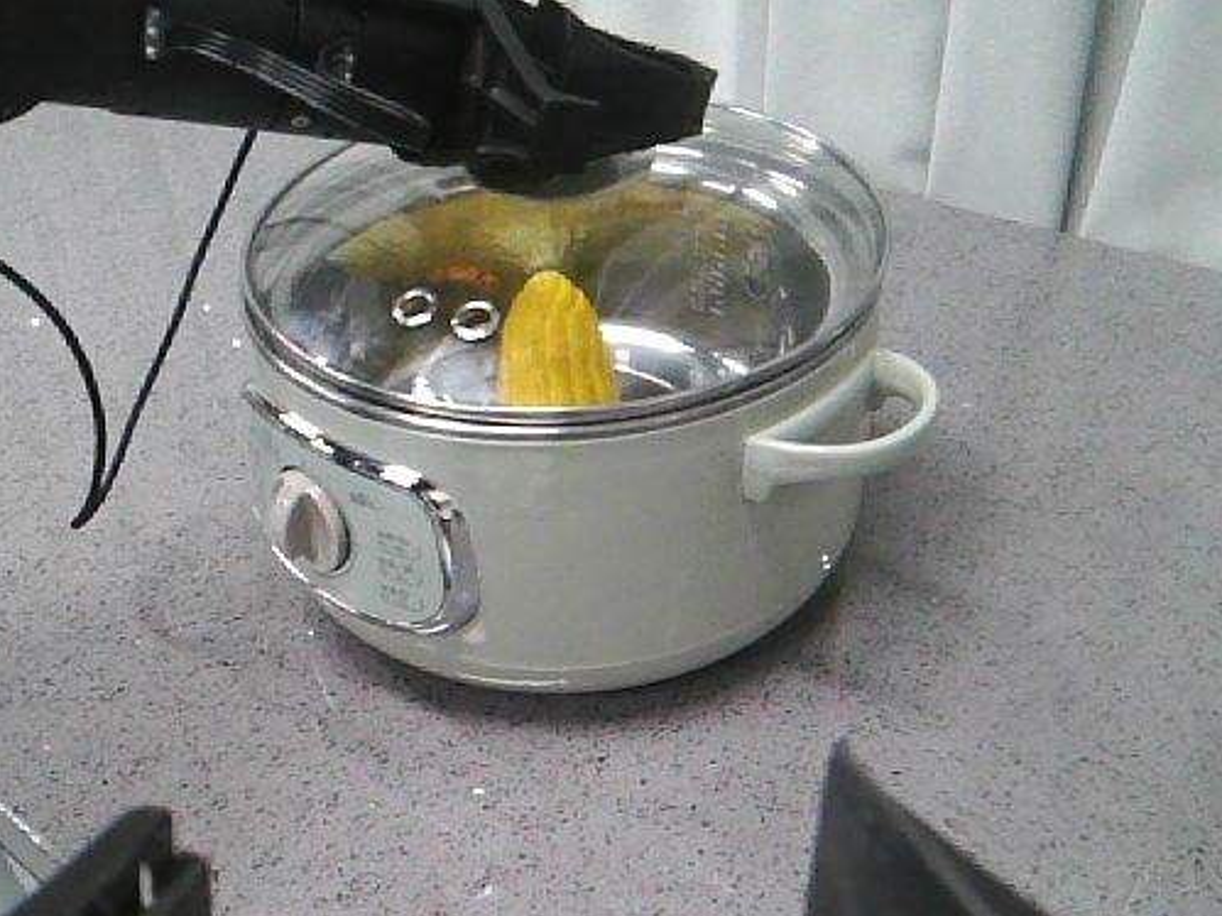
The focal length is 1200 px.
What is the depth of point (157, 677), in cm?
49.1
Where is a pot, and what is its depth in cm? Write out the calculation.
Position in the image: (611, 557)
Opposite edges: (250, 443), (927, 369)
Size in the image = √((927 − 250)² + (443 − 369)²) = 681 px
Actual size ≈ 23.4 cm
Depth = focal length × actual size / size in the image = 1200 × 23.4 / 681 = 41.2 cm
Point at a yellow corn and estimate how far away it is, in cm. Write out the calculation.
Position in the image: (554, 341)
Opposite edges: (503, 339), (603, 339)
Size in the image = 603 − 503 = 100 px
Actual size ≈ 4.2 cm
Depth = focal length × actual size / size in the image = 1200 × 4.2 / 100 = 50.4 cm
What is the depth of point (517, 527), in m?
0.39
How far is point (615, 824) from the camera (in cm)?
41.9
